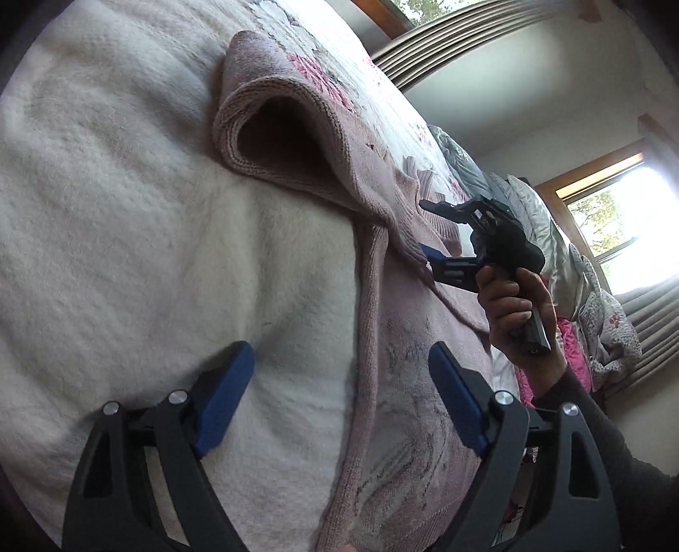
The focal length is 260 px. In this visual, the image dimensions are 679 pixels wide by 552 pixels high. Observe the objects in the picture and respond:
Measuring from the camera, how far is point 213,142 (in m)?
0.10

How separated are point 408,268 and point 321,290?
0.577 ft

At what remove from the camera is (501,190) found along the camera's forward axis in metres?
1.15

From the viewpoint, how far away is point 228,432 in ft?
0.26

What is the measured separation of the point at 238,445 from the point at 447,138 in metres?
1.37

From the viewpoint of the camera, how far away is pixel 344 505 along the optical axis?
0.12 m

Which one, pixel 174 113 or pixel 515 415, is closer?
pixel 515 415

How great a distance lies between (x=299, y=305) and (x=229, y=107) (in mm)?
99

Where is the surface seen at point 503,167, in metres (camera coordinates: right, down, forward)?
(1.343, -0.933, 1.722)

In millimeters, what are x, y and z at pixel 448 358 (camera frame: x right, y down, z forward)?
(43, 32, 96)

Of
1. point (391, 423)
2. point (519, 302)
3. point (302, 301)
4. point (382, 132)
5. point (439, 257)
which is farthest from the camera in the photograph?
point (382, 132)

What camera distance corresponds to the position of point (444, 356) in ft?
0.32

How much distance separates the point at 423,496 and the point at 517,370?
81.0 centimetres

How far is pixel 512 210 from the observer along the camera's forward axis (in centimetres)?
107.9

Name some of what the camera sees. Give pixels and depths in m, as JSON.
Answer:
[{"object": "bed", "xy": [149, 255], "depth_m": 0.070}]

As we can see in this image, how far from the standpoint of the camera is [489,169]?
5.941ft

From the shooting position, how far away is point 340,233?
6.47 inches

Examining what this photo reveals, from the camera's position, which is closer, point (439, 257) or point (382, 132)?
point (439, 257)
